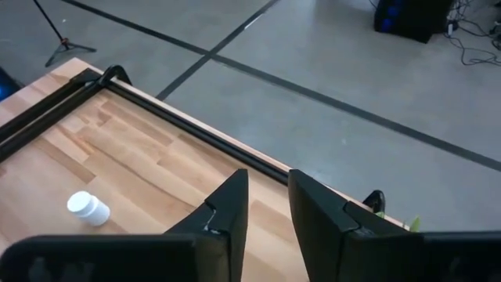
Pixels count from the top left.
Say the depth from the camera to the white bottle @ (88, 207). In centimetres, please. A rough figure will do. about 42 cm
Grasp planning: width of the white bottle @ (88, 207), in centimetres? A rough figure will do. about 4 cm
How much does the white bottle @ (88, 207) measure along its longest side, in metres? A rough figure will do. about 0.07 m
